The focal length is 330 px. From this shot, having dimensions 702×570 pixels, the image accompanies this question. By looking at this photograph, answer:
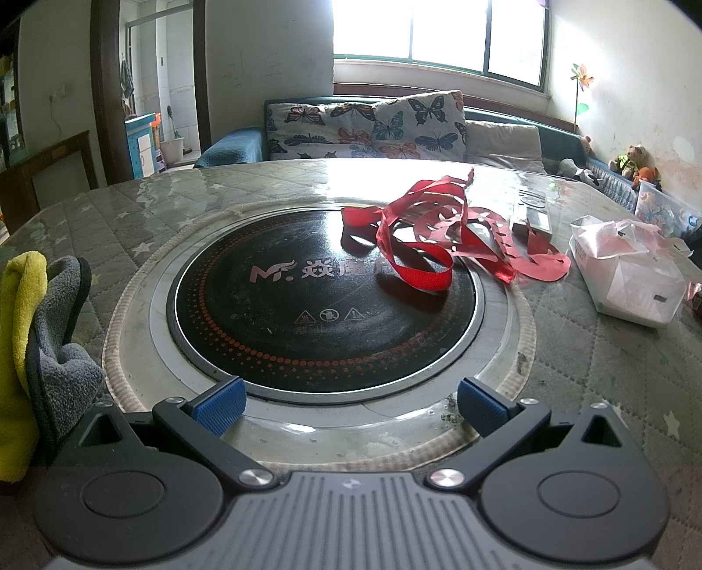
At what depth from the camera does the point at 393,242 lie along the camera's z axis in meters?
0.27

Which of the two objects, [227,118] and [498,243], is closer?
[498,243]

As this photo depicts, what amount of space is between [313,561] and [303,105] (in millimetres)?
1846

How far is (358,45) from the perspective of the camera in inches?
79.57

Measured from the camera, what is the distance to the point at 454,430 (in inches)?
5.34

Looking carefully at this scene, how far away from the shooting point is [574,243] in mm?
241

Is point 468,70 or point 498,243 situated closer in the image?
point 498,243

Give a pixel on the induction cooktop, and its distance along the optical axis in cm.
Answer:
[324, 298], 21.6 cm

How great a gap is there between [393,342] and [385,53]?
2805 millimetres

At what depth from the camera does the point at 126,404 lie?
136mm

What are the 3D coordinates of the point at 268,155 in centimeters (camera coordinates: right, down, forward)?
(-41.6, -75.5, 149.2)

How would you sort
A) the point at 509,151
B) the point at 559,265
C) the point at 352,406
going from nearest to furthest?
the point at 352,406 < the point at 559,265 < the point at 509,151

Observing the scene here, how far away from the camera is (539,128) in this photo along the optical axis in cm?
172.2

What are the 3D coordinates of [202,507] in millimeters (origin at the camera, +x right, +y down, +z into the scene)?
(-26, 35, 45)

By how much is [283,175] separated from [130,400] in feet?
1.21

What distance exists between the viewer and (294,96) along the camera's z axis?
1.61 meters

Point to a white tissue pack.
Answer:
(632, 280)

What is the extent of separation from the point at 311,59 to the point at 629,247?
195.6cm

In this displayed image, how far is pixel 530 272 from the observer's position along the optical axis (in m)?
0.24
